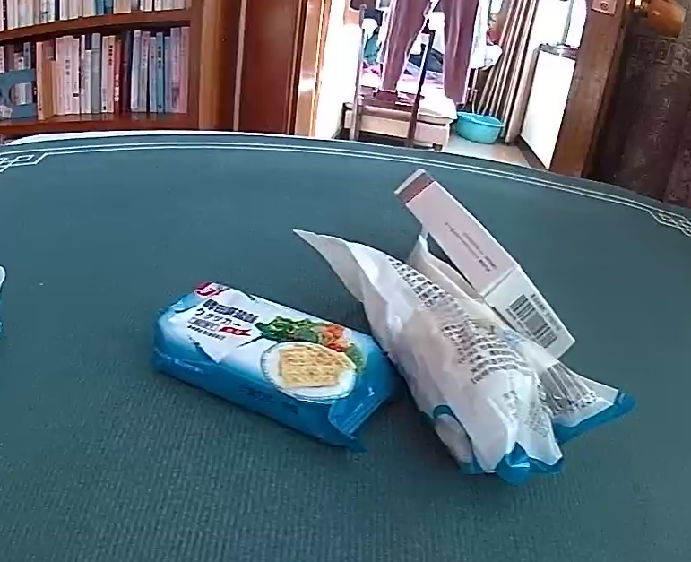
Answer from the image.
which nearer the open doorway seen at (439, 19) or the white-and-blue bag seen at (466, 368): The white-and-blue bag
the bookcase seen at (36, 46) vs the spot at pixel (353, 349) closest: The spot at pixel (353, 349)
depth at the white box seen at (488, 265): 8.5 inches
direct distance the open doorway seen at (439, 19)–the white-and-blue bag seen at (466, 368): 106.3 inches
viewer distance to the spot at pixel (294, 509): 6.4 inches
estimated depth of the blue cracker packet seen at (273, 368): 7.4 inches
the spot at pixel (507, 478) z distance from camera: 5.7 inches
the spot at pixel (263, 185) depth from viewpoint: 15.0 inches
